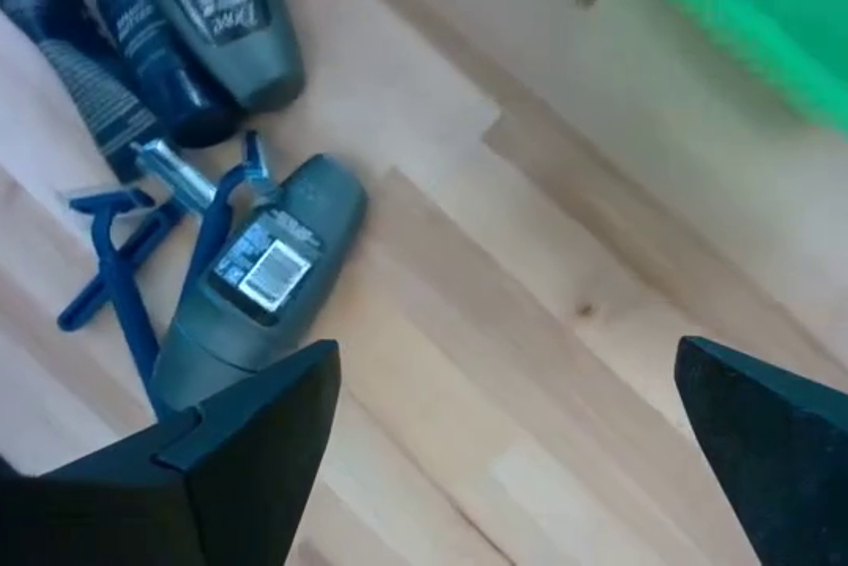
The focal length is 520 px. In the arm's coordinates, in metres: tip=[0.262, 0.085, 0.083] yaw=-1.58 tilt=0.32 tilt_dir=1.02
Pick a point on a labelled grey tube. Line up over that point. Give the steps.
Labelled grey tube: at (262, 275)
Where the gripper would land: (566, 285)
Gap right in the image ≈ -0.105 m
Gap up in the image ≈ 0.005 m
Image right, in the arm's axes = (cos(yaw), sin(yaw)) = (cos(-1.58), sin(-1.58)) = (-0.009, -1.000)
Image up, in the arm's axes = (-sin(yaw), cos(yaw)) = (1.000, -0.009)
Move = gap right · image right + gap up · image up = -0.105 · (-0.009, -1.000) + 0.005 · (1.000, -0.009) = (0.006, 0.105) m
New position = tip + move = (0.262, 0.085) + (0.006, 0.105) = (0.268, 0.190) m
Distance to move = √(0.006² + 0.105²) = 0.105 m
Lined up before moving (within 0.02 m)? 0.105 ≥ 0.02, so no
